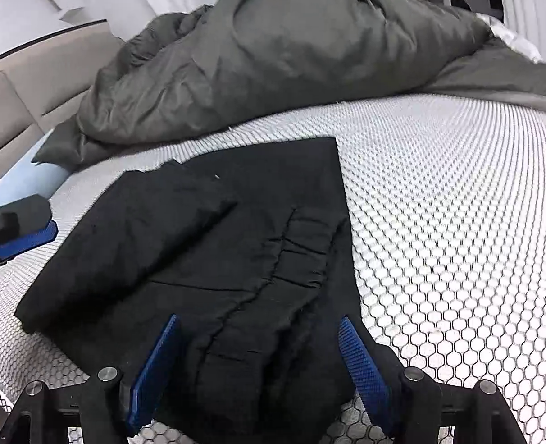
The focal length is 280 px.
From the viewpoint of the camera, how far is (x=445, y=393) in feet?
0.204

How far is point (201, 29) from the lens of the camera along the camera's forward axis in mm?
529

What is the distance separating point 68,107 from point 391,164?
1338 millimetres

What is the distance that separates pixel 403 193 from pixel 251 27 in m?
0.440

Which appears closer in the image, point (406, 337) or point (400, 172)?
point (406, 337)

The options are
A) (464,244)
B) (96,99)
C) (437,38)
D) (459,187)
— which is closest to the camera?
(464,244)

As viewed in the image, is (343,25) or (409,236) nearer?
(409,236)

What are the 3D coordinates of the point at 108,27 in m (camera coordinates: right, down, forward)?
(-1.057, -1.342, 1.273)

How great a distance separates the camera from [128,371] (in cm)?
6.8

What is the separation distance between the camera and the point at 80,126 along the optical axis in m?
0.644

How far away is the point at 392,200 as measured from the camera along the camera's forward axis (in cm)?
25.2

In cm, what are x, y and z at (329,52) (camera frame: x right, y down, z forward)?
(10.6, -30.8, 42.7)

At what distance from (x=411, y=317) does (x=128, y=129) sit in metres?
0.688

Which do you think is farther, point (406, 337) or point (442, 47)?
point (442, 47)

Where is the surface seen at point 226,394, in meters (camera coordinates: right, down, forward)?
(-0.021, 0.079, 0.109)

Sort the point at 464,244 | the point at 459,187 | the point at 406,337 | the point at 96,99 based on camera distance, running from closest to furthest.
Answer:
the point at 406,337 < the point at 464,244 < the point at 459,187 < the point at 96,99

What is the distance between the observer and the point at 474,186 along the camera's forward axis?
23.9cm

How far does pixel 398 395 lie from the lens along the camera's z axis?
0.209 feet

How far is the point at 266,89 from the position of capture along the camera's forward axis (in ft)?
1.602

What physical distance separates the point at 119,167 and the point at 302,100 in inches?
17.58

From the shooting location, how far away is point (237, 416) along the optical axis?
102mm

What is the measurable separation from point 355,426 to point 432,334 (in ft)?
0.255

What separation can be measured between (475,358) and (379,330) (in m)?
0.072
